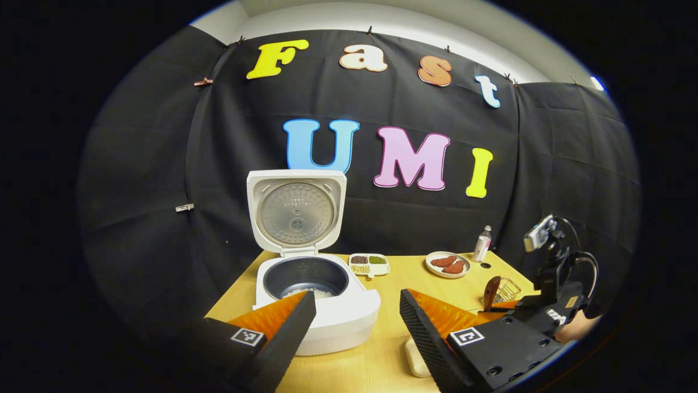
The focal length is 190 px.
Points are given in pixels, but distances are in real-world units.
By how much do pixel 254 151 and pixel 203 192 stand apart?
0.360 m

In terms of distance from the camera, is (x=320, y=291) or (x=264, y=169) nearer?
(x=320, y=291)

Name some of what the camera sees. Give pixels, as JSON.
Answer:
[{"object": "table", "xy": [383, 369]}, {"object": "open rice cooker", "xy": [321, 298]}]

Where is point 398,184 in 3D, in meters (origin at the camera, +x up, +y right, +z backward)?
(0.063, 0.220, -0.822)

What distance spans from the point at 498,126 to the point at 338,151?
3.105ft

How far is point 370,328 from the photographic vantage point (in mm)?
278

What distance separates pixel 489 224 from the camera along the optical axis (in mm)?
901

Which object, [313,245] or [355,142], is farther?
[355,142]

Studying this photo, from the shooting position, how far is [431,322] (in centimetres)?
8.0

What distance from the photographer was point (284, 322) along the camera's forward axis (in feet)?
0.276

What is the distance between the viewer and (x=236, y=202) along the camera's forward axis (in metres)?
0.776

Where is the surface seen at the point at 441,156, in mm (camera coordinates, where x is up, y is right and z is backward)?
(220, 434, -802)

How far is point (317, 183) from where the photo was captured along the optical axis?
443 mm

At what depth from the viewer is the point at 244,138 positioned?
72.2 centimetres

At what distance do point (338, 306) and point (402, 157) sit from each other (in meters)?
0.713

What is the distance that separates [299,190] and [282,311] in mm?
363

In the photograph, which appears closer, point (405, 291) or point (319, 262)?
point (405, 291)

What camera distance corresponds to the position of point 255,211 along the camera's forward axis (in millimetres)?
418
